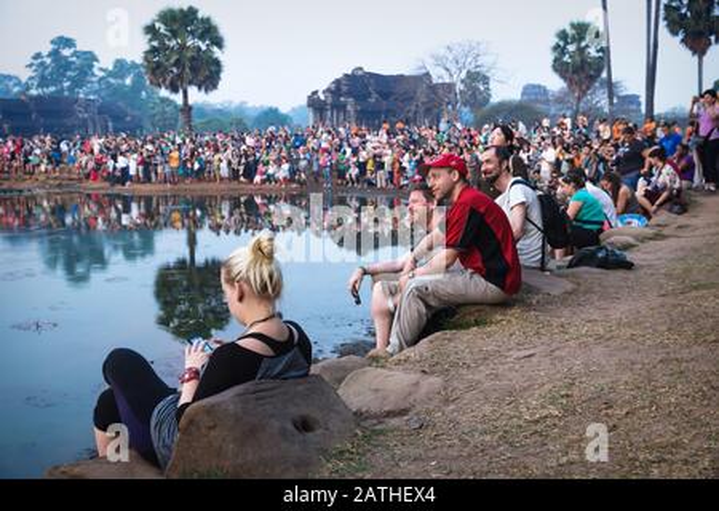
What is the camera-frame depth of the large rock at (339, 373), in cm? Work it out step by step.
Opposite edges: (311, 374), (368, 362)
Real size parallel to the image plane ~ 39.0 cm
Apparent size = sqrt((368 - 311)**2 + (374 - 362)**2) = 58 px
Focal length ~ 770 px
Depth = focal length * real size / apparent size = 770 * 39.0 / 58 = 517.8 cm
